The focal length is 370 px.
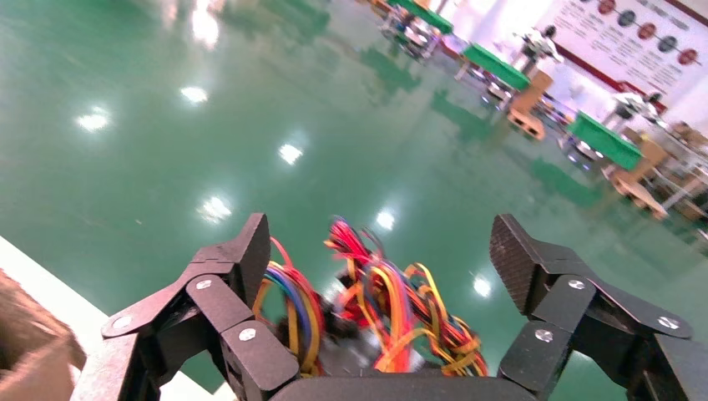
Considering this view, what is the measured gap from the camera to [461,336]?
28.5 centimetres

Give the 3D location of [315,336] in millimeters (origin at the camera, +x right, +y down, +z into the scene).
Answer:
(-28, 90, 248)

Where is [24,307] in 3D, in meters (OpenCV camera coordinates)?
(-0.249, 0.077, 0.271)

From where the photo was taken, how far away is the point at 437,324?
0.28 m

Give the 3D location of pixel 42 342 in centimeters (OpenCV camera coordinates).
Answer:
(-23.6, 10.4, 27.1)

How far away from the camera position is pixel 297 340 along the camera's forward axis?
24.8 cm

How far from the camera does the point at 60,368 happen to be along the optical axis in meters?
0.29

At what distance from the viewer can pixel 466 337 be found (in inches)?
11.40

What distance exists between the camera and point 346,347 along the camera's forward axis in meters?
0.30

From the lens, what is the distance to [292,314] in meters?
0.24

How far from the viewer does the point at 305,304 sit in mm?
242

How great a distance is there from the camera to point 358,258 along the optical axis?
0.31 m
